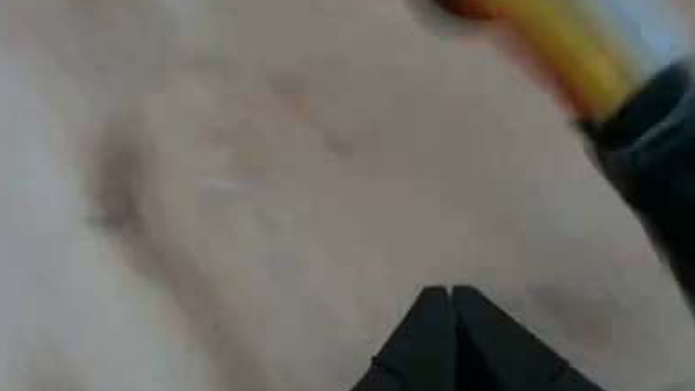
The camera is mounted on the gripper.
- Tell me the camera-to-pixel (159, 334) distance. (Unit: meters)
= 0.120
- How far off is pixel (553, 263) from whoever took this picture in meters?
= 0.107
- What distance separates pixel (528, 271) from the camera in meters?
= 0.107
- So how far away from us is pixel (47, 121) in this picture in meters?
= 0.141
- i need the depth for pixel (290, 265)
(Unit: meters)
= 0.118
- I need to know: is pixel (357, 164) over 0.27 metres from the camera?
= no
